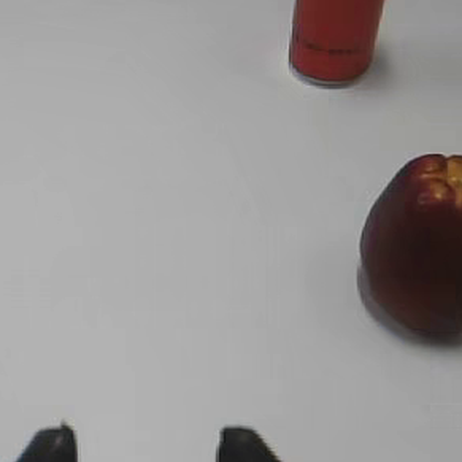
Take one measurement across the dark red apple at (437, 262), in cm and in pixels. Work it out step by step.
Actual size ≈ 9.2 cm
Edge pixels: (434, 343), (443, 155)
Apparent size = √((443 - 434)² + (343 - 155)²) = 188 px
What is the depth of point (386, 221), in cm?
35.9
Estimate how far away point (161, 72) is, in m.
0.523
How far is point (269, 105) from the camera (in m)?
0.498
